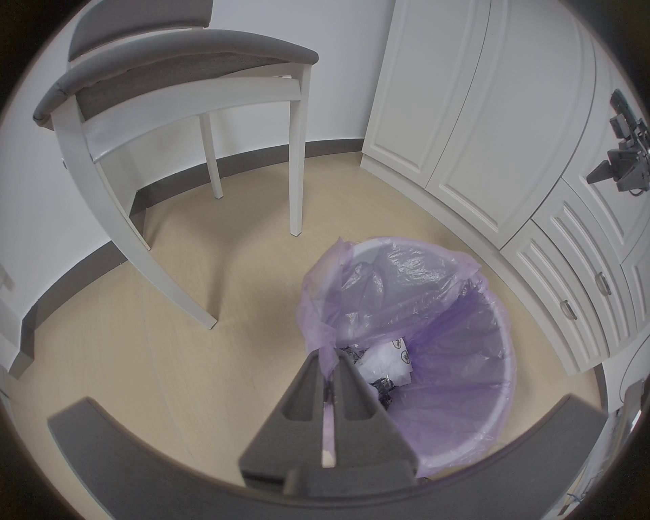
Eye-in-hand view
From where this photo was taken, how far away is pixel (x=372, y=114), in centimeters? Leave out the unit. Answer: 66.9
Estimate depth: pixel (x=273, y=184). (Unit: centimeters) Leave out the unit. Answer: 68.3
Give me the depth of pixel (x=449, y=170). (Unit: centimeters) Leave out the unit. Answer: 54.3
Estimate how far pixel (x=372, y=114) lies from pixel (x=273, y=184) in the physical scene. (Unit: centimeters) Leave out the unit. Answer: 58.4
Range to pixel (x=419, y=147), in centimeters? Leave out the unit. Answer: 59.2
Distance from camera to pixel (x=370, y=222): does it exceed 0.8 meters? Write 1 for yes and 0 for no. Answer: 0
